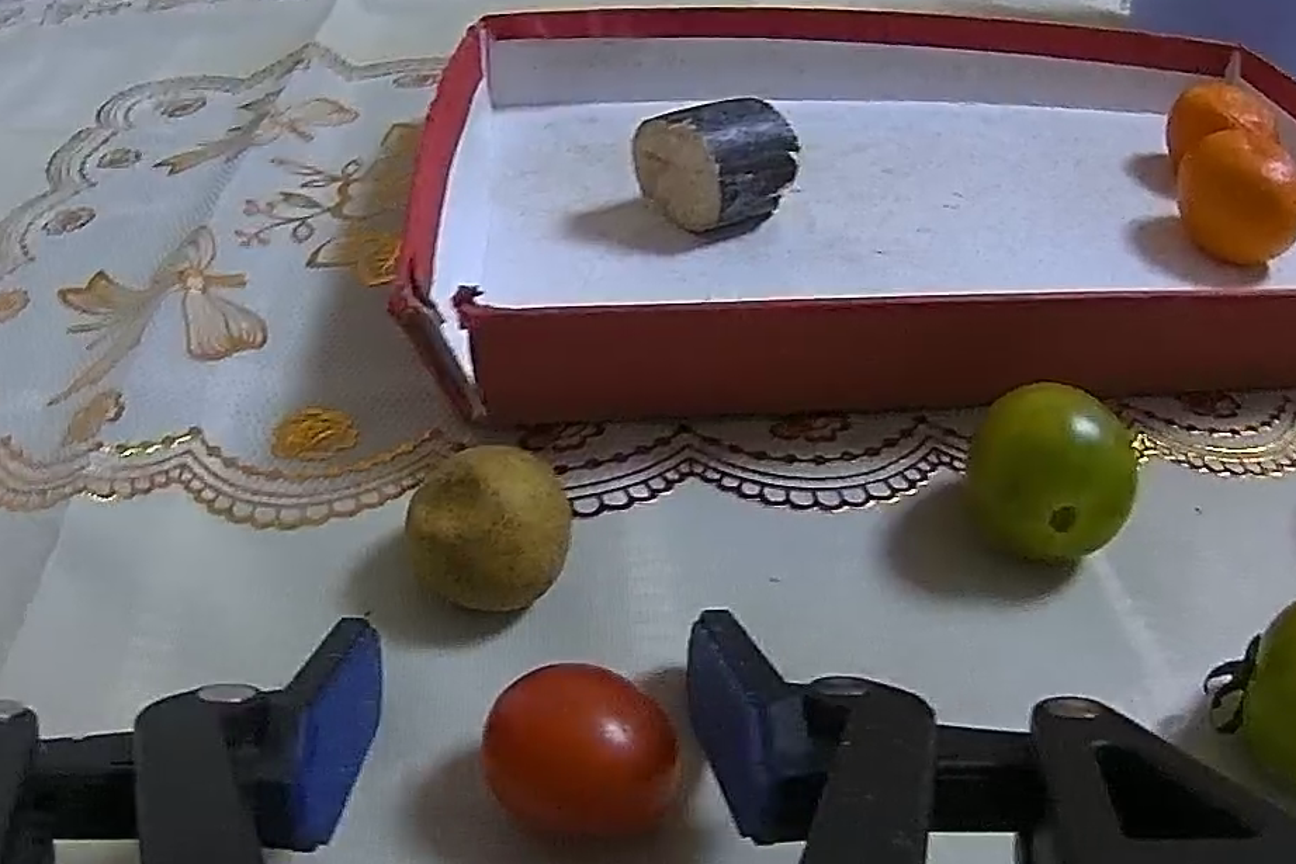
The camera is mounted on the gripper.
### What's the depth of the small red tomato @ (579, 753) in this frame in cm?
13.8

### Distance from the yellowish fruit @ (485, 524) to the small red tomato @ (579, 753) in cm?
4.7

### Give me the width of the yellowish fruit @ (485, 524), please. In cm, please.
2.8

### Estimate the distance between the camera and the yellowish fruit @ (485, 524). In cm, please.
17.4

### At what distance from the camera does the green fruit @ (1054, 461) appear in cm?
17.3

